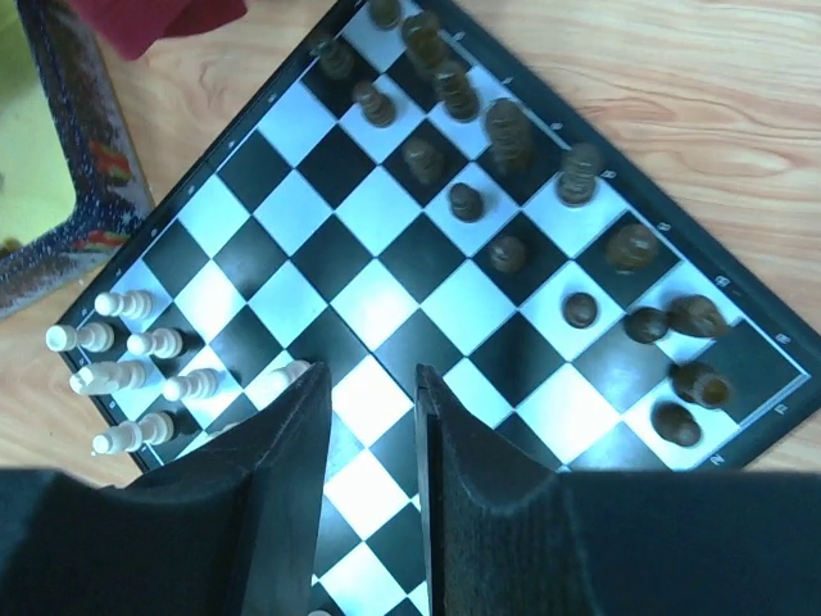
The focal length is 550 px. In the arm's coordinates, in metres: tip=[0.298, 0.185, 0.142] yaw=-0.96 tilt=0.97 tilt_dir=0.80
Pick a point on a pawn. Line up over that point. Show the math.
Pawn: at (645, 321)
Where the gripper would land: (449, 363)
Error right in the image ≈ 0.084 m
Error up in the image ≈ 0.019 m
Image right, in the arm's axes = (cos(yaw), sin(yaw)) = (cos(-0.96), sin(-0.96)) = (0.574, -0.819)
Image up, in the arm's axes = (-sin(yaw), cos(yaw)) = (0.819, 0.574)
Move = error right × image right + error up × image up = 0.084 × (0.574, -0.819) + 0.019 × (0.819, 0.574) = (0.064, -0.058) m
Goal = tip + move = (0.298, 0.185) + (0.064, -0.058) = (0.362, 0.127) m
Length of the move = √(0.064² + (-0.058)²) = 0.086 m
Lined up to begin with (within 0.02 m)? 0.086 ≥ 0.02, so no
